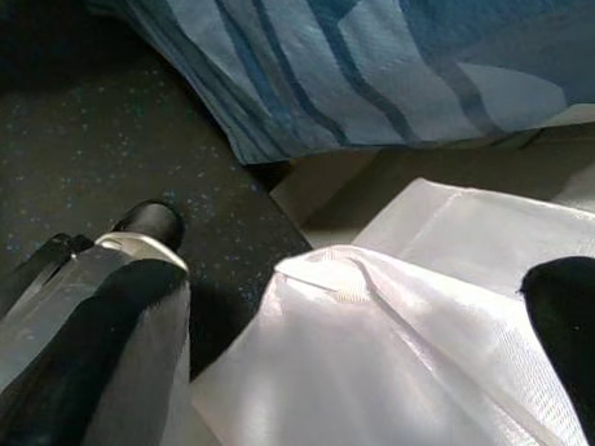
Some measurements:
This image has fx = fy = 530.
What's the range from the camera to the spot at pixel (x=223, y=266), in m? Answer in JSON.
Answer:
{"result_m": 0.637}
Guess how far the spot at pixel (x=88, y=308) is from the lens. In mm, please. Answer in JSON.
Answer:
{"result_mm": 75}
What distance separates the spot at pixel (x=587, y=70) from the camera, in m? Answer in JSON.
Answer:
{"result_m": 0.195}
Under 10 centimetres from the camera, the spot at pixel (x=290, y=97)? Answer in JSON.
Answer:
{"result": false}
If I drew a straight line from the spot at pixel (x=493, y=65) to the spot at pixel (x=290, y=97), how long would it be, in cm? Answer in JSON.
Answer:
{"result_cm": 12.3}
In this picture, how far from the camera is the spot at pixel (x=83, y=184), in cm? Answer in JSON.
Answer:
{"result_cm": 58.8}
